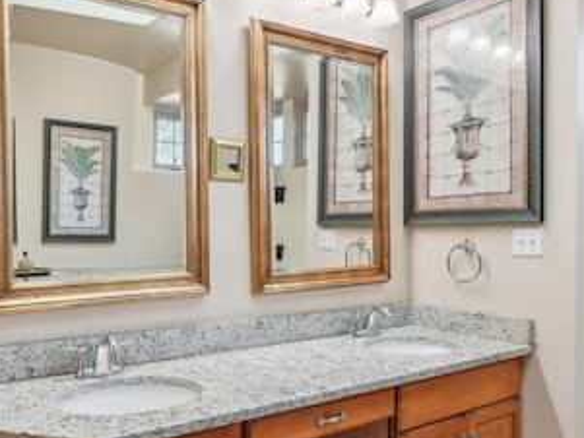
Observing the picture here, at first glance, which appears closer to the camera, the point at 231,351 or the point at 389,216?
the point at 231,351

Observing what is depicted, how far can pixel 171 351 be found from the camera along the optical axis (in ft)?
5.62

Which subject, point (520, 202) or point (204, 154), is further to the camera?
point (520, 202)

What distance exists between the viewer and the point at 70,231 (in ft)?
5.15

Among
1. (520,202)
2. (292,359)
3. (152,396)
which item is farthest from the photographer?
(520,202)

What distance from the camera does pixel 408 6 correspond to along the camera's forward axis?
2535 millimetres

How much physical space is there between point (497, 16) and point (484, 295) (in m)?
1.10

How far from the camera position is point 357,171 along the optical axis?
2.32 meters

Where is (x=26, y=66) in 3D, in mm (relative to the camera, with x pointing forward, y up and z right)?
(1475, 435, -766)

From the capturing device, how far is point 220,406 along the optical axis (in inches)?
51.0

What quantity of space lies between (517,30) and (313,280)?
1218 millimetres

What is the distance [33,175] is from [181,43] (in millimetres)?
657

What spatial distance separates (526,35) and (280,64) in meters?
0.91

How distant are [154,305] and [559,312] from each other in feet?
4.73

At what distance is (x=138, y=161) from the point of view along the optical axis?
1704mm

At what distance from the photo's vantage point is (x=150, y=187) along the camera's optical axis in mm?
1729

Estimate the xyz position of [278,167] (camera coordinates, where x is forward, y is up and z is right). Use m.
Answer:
(2.03, 0.19, -0.06)

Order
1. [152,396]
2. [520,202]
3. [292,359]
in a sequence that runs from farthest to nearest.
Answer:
[520,202]
[292,359]
[152,396]

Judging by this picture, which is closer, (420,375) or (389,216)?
(420,375)

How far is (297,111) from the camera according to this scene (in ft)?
6.93

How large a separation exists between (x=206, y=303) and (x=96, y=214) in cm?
49

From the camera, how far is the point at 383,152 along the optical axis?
2.39 meters

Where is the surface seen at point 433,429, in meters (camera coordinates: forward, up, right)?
(1.79, -0.68, 0.45)
